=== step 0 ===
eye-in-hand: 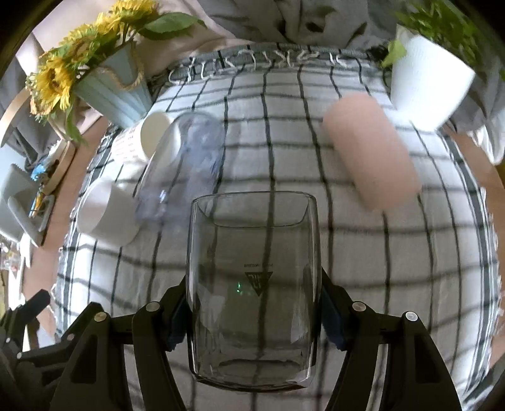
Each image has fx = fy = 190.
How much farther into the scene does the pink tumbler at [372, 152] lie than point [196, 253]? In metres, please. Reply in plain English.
About 0.049m further away.
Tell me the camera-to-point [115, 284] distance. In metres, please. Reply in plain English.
It's roughly 0.178m from the lens.
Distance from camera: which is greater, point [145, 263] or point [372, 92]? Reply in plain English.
It would be point [372, 92].
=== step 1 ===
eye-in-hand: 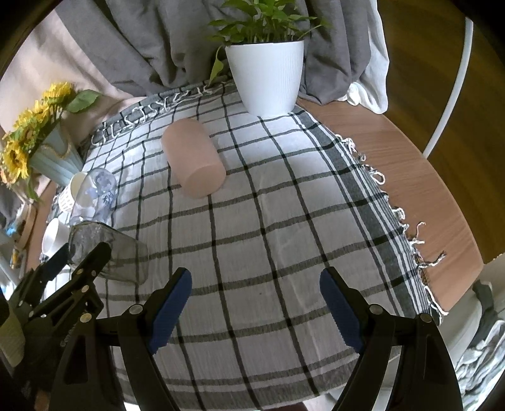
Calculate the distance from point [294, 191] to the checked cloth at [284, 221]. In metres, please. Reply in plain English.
Somewhere around 0.046m.
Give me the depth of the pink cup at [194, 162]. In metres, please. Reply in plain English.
About 0.216m from the camera.
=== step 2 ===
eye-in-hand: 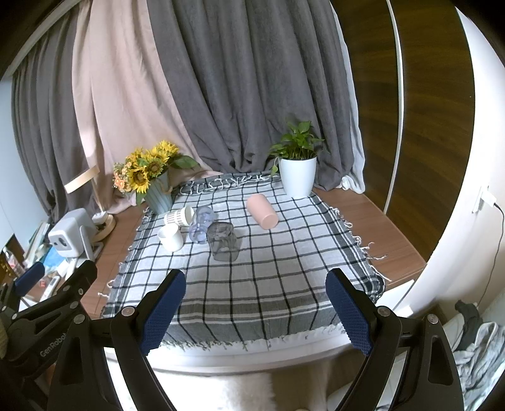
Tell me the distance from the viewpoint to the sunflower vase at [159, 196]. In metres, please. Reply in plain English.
Around 0.683m.
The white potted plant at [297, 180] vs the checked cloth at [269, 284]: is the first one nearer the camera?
no
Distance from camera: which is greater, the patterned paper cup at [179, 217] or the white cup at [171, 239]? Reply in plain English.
It's the patterned paper cup.
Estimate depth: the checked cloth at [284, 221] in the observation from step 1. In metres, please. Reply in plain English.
Approximately 0.225m.
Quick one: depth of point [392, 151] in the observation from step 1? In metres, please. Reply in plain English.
Roughly 0.277m from the viewpoint.
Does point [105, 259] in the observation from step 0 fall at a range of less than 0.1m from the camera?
no
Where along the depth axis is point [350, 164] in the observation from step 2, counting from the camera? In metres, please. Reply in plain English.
It's about 0.667m away.
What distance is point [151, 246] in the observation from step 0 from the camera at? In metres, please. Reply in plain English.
Approximately 0.191m.
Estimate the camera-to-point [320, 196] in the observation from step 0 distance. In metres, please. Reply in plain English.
Maybe 0.183m.
